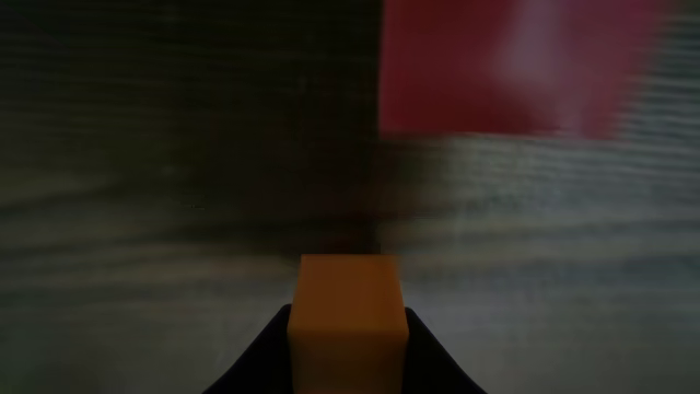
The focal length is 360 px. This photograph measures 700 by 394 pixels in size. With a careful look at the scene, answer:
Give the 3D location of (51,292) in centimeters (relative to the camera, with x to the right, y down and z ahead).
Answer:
(-10.7, 3.5, 12.9)

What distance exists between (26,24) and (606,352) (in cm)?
20.1

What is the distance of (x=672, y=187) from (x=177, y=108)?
5.29 inches

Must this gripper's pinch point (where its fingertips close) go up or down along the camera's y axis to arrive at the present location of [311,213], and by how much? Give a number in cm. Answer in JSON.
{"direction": "up", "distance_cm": 3.1}

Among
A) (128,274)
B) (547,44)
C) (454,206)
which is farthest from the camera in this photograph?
(128,274)

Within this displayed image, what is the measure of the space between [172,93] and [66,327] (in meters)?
0.111

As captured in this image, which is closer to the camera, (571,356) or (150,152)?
(150,152)

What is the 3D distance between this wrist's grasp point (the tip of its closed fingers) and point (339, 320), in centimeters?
2.2

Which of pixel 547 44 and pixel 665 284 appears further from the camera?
pixel 665 284

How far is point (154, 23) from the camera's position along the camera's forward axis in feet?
0.276

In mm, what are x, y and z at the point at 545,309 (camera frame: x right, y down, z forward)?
(68, 37, 118)

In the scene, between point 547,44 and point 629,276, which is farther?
point 629,276

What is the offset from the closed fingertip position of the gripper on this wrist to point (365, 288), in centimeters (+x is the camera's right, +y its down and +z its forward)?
(0.5, -1.4, -1.1)

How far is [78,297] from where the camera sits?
0.424 ft

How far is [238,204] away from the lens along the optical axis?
0.348ft

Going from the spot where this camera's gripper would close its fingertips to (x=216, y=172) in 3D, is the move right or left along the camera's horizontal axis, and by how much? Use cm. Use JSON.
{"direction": "left", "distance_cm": 3.7}

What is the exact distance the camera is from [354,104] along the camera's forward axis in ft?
0.296

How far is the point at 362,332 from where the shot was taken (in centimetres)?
7.4

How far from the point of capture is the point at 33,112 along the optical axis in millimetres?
97

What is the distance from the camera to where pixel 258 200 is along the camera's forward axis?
10.5 cm

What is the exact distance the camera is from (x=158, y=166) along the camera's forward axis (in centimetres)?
10.2

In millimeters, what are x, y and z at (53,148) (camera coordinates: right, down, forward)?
(-84, -14, 102)

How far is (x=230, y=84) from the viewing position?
9.0cm

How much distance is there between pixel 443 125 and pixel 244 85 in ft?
0.170

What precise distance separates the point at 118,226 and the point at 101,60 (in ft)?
0.168

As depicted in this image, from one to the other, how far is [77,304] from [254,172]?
0.306 feet

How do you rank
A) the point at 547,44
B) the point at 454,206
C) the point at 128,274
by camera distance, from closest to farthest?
the point at 547,44 → the point at 454,206 → the point at 128,274
